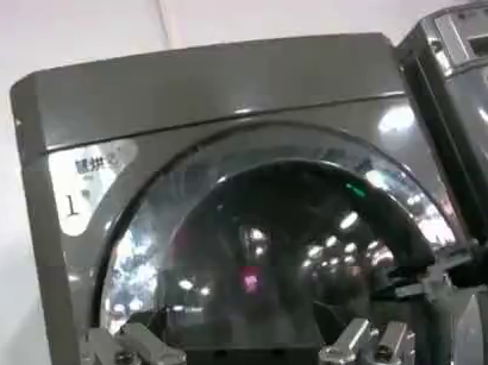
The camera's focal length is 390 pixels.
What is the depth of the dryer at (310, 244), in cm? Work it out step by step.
Actual span: about 56.6 cm
Endpoints: (39, 280), (458, 225)
Apparent span = sqrt((458 - 39)^2 + (280 - 225)^2) = 423 px
Distance = focal length * actual span / apparent span = 390 * 56.6 / 423 = 52.2 cm
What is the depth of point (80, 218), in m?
0.490
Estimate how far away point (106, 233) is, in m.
0.489
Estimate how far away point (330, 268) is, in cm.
55.7
